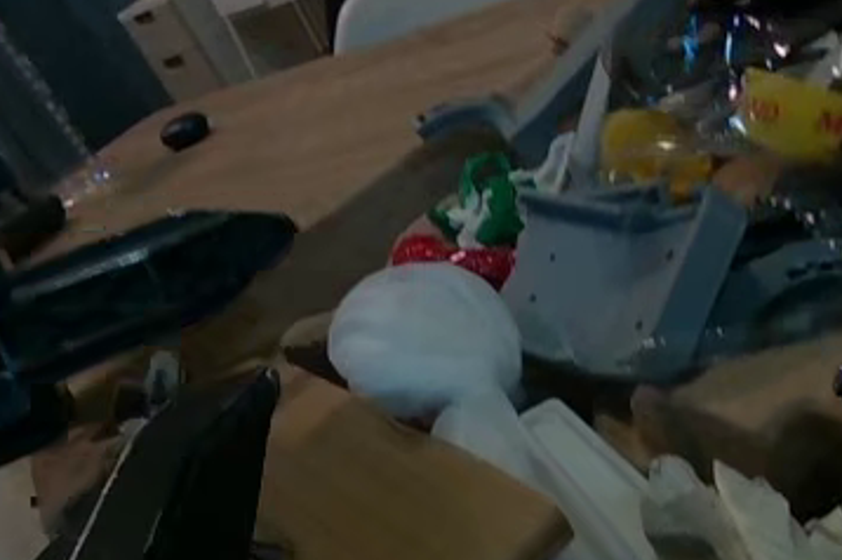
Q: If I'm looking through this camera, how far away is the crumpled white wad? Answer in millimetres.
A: 206
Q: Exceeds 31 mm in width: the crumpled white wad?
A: Yes
